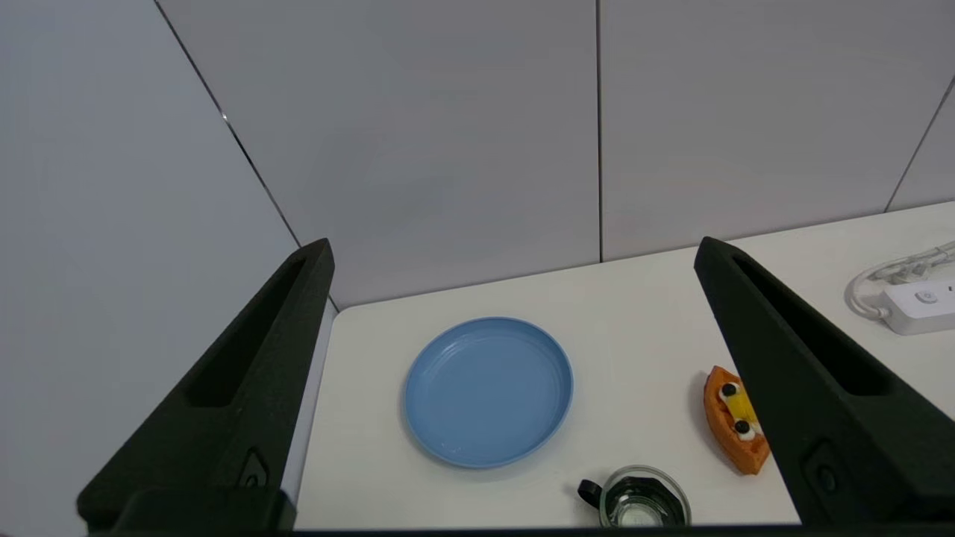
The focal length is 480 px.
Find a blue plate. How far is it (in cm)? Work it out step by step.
Pixel: (489, 386)
Opposite edges: (405, 393), (571, 393)
Size in pixels = 571 - 405 = 166 px
Actual size ≈ 19.8 cm
Depth = focal length * actual size / size in pixels = 480 * 19.8 / 166 = 57.3 cm
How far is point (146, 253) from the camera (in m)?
0.39
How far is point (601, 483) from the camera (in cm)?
48.2
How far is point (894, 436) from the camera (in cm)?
6.7
